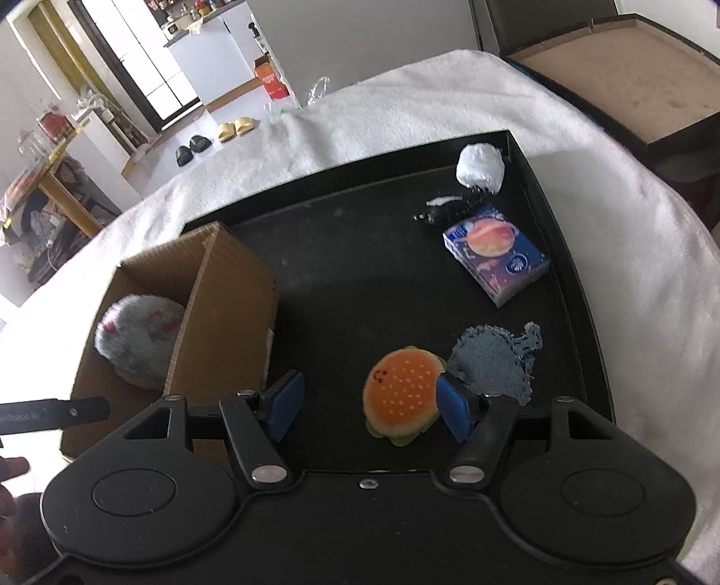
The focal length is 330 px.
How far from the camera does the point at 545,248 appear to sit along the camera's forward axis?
0.23 metres

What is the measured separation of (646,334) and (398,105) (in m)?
0.40

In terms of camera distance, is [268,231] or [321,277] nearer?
[321,277]

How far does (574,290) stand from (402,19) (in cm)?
142.2

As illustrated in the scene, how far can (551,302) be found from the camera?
206mm

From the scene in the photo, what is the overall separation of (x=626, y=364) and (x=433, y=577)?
202 mm

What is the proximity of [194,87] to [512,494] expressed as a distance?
9.157 feet

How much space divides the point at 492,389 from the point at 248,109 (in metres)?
2.20

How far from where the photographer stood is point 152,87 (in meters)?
2.06

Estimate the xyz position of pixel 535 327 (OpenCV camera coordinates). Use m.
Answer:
(0.104, 0.019, 0.191)

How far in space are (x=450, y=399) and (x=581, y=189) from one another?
246 mm

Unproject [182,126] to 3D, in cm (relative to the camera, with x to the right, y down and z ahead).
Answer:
(-156.8, -143.0, 222.3)

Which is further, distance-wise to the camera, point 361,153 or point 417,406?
point 361,153

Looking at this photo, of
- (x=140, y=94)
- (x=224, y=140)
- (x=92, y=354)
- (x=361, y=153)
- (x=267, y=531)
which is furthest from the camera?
(x=140, y=94)

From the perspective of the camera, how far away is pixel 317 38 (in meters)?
1.04

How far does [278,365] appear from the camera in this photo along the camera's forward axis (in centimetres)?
25.3

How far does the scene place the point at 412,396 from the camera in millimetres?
181

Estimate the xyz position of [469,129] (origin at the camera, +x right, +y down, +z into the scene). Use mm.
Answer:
(112, -188, 332)

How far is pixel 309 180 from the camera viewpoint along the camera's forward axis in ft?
1.08

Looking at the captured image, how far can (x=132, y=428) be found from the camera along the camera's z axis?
6.5 cm

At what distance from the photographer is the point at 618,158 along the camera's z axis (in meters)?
0.24

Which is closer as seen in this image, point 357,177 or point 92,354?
point 92,354

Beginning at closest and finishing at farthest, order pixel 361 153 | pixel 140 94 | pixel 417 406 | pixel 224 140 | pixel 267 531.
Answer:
1. pixel 267 531
2. pixel 417 406
3. pixel 361 153
4. pixel 224 140
5. pixel 140 94
